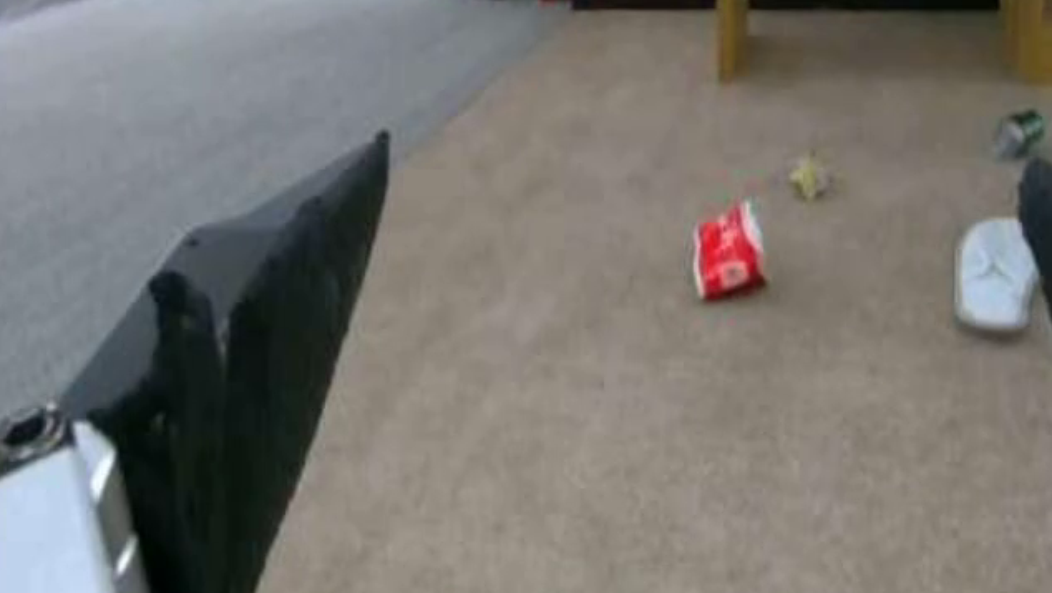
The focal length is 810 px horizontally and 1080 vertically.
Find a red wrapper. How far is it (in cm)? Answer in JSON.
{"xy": [729, 251], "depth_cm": 110.2}
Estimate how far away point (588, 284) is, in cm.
112.9
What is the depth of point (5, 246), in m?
1.345
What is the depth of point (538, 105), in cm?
177.0
